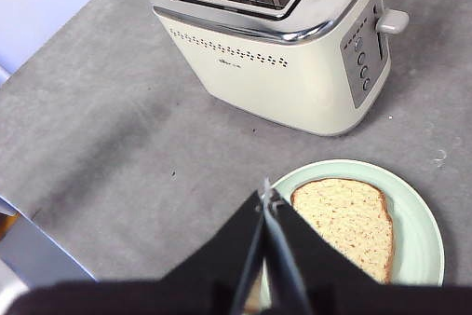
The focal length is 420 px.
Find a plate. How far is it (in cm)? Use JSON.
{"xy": [419, 256], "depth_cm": 40.4}
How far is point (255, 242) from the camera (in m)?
0.102
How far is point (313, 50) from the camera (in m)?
0.393
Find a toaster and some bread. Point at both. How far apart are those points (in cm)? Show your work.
Toaster: pixel (290, 48), depth ≈ 39.4 cm
Bread: pixel (346, 210), depth ≈ 43.5 cm
Offset in the image plane ≈ 17.1 cm
Depth offset = 43.5 - 39.4 = 4.1 cm
Straight-line distance = √(offset in the image plane² + depth offset²) = √(17.1² + 4.1²) = 17.6 cm
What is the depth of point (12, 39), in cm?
147.0
